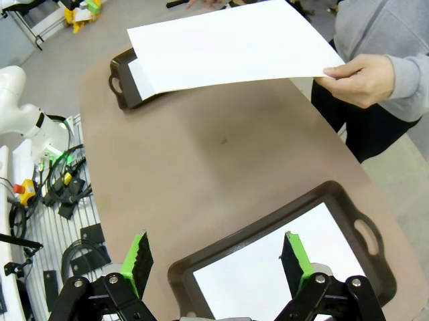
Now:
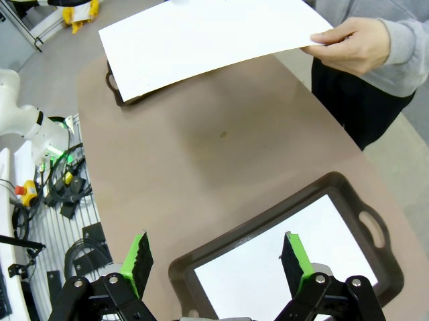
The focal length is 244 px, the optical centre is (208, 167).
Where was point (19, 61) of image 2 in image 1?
[19, 58]
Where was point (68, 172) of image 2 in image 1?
[67, 172]
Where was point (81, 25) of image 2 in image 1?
[82, 25]
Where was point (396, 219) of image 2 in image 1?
[390, 228]
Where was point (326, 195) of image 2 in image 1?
[323, 203]
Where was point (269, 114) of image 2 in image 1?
[269, 123]
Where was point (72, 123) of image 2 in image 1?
[72, 123]
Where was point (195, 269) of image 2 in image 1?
[194, 272]
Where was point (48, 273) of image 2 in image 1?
[45, 272]
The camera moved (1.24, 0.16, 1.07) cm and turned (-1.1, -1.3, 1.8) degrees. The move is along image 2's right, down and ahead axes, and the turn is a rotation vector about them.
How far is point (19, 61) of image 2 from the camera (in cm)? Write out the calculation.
In image 1: (19, 58)
Lens distortion: too large to triangulate
Depth: about 264.1 cm
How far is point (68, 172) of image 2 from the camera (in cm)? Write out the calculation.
In image 1: (67, 172)
Lens distortion: too large to triangulate
Depth: about 61.9 cm
